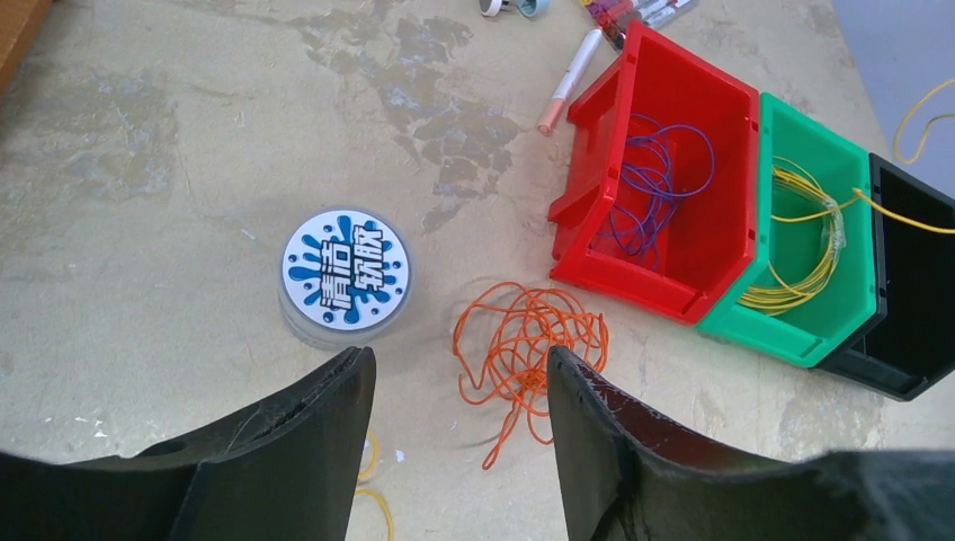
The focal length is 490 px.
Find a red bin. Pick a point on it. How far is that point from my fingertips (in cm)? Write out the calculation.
Where the fingertips would meet: pixel (459, 357), depth ≈ 14.8 cm
Red bin: pixel (661, 85), depth ≈ 36.4 cm
Ahead = object depth - fingertip depth = 36.4 - 14.8 = 21.6 cm
Right of the fingertips ≈ 14.1 cm
Down from the fingertips ≈ -16.8 cm
Straight-line distance = √(ahead² + right² + down²) = √(21.6² + 14.1² + (-16.8)²) = 30.8 cm
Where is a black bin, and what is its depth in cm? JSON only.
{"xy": [897, 360], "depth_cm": 42.9}
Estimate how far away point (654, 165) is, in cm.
39.3
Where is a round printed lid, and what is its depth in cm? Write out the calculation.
Position in the image: (346, 264)
Edge pixels: (280, 277), (410, 277)
Span in pixels = 410 - 280 = 130 px
True span ≈ 5.9 cm
Distance = focal length · true span / span in pixels = 490 · 5.9 / 130 = 22.2 cm
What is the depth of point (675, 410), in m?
0.364
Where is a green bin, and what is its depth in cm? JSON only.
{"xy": [797, 335], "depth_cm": 36.3}
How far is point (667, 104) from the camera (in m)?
0.381
